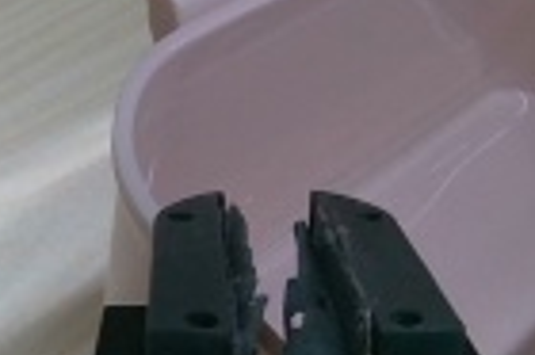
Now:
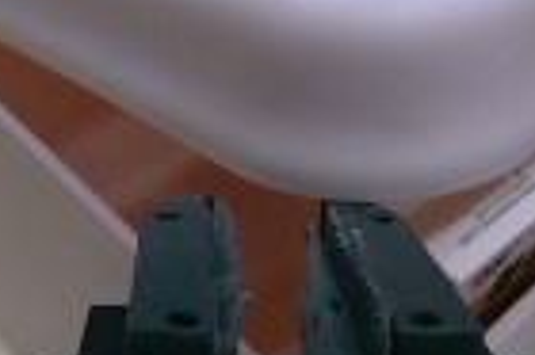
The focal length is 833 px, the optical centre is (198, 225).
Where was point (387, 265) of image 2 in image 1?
on the gripper
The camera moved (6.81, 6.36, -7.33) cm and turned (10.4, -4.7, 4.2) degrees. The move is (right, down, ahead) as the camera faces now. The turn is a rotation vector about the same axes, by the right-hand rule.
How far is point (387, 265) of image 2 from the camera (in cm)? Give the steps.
Match in image 1: it moves with the camera, so can't triangulate
Depth by eye ≈ 8.8 cm
